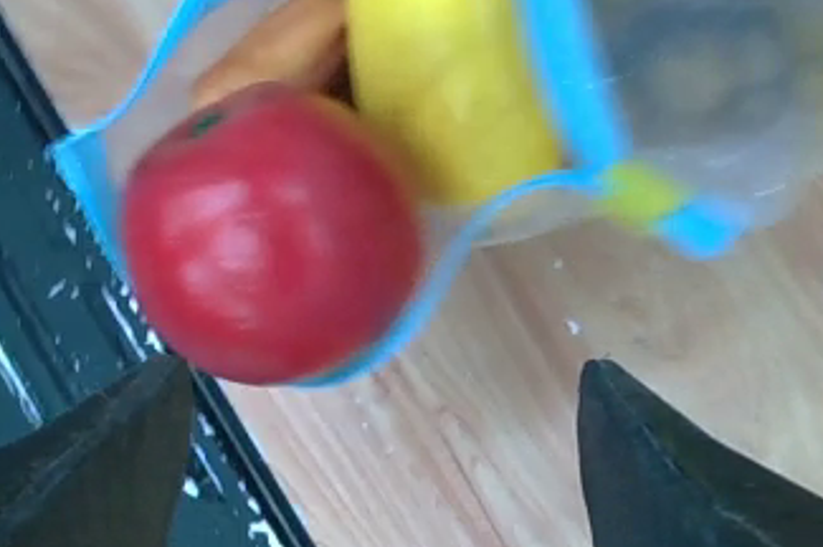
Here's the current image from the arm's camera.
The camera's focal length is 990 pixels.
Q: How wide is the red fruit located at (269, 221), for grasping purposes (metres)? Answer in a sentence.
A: The physical width of the red fruit located at (269, 221) comes out to 0.075 m.
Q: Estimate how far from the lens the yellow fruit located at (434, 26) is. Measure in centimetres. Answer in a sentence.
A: The distance between the lens and the yellow fruit located at (434, 26) is 27.5 cm.
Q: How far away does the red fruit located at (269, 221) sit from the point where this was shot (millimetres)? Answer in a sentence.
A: Along the camera's viewing axis, the red fruit located at (269, 221) is 239 mm out.
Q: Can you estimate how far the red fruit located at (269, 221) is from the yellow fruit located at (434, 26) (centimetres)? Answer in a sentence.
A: As the crow flies, the yellow fruit located at (434, 26) to the red fruit located at (269, 221) is 7.8 cm.
